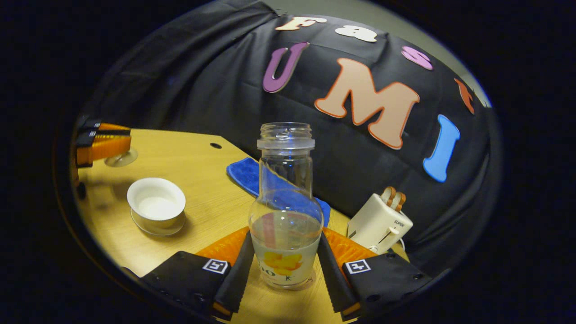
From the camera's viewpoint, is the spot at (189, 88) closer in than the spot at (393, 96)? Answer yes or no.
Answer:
No
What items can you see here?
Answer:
A clear bottle, a small white cup, a blue cloth, a white toaster, colourful letters on black fabric, and gripper fingers.
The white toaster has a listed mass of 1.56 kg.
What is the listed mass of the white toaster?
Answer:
The white toaster's listed mass is 1.56 kg.
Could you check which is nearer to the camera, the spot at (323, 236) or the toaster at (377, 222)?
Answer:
The spot at (323, 236)
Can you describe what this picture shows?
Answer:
A gripper is holding or reaching around a clear bottle at a light wooden table, with a white cup, a blue cloth and a white toaster nearby and black fabric with colourful letters behind.
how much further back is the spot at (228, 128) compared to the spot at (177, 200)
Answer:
52.9 cm
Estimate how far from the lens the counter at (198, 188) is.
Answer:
28.9 cm
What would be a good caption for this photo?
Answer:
A gripper's fingers on either side of a clear bottle, in front of a black backdrop with colourful letters.
